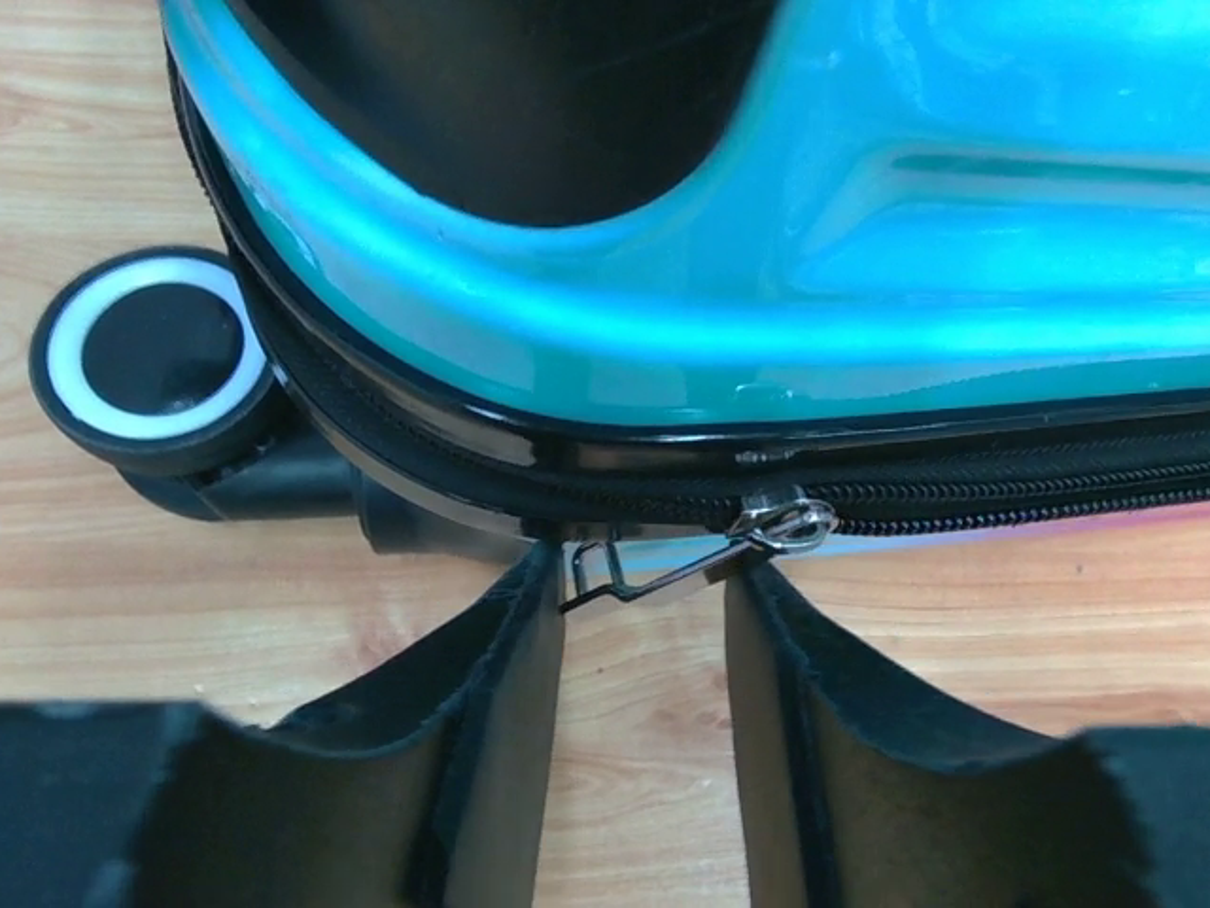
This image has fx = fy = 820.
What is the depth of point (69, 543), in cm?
20.8
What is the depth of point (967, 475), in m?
0.119
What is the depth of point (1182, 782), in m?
0.032
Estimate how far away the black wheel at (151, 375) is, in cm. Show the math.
True size ≈ 5.3 cm
Edges: (104, 262), (193, 473)
Apparent size = √((193 - 104)² + (473 - 262)²) = 229 px
Distance = focal length × true size / apparent size = 820 × 5.3 / 229 = 19.0 cm
